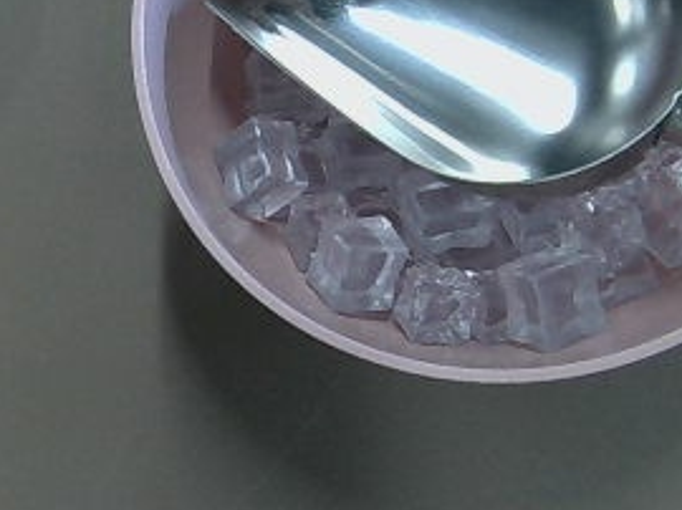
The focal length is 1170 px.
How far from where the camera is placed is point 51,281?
0.418 meters

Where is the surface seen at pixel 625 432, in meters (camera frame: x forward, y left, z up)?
(0.402, -0.093, -0.059)

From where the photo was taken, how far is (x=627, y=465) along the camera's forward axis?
1.315 feet

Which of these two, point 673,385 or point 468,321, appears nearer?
point 468,321

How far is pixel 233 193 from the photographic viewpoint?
1.194 ft

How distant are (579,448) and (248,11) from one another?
181 mm

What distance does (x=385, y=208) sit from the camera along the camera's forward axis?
14.47 inches

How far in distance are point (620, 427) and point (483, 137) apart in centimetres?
13.1

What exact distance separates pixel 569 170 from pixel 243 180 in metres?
0.104

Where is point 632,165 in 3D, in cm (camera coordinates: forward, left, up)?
(32.2, -7.6, 2.3)

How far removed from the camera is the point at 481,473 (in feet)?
1.319

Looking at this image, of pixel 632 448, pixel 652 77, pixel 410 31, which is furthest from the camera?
pixel 632 448

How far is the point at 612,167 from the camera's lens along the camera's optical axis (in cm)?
31.6

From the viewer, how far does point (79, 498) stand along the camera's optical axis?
0.406m

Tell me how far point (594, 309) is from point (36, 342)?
195mm

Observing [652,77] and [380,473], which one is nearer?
[652,77]

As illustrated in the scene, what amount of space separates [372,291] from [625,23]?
0.104 m

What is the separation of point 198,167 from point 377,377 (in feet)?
0.342

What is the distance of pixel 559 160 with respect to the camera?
0.312m

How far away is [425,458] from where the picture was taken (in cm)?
40.3

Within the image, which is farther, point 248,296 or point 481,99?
point 248,296

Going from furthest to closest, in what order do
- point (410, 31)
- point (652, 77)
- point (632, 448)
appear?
point (632, 448) → point (410, 31) → point (652, 77)

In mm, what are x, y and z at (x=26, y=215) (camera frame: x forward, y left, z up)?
(422, 116, 15)
